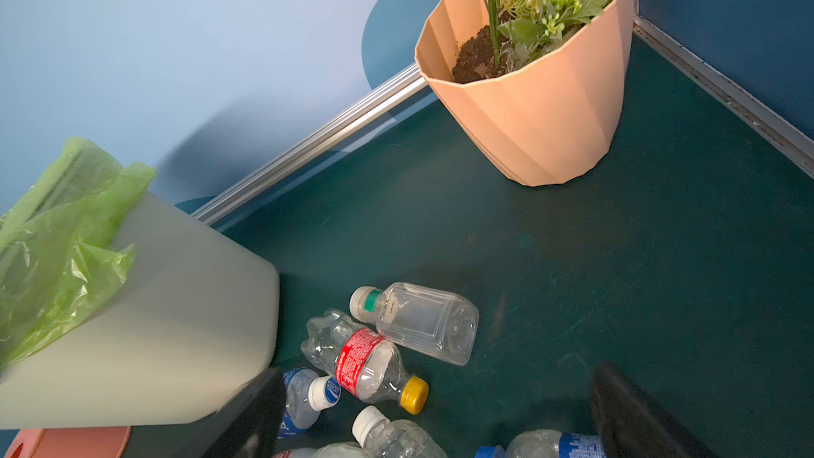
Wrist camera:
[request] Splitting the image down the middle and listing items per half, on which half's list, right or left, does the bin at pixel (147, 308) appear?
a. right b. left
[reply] b. left
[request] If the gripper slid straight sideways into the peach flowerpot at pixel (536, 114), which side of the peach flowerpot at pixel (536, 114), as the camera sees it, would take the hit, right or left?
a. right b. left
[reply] b. left
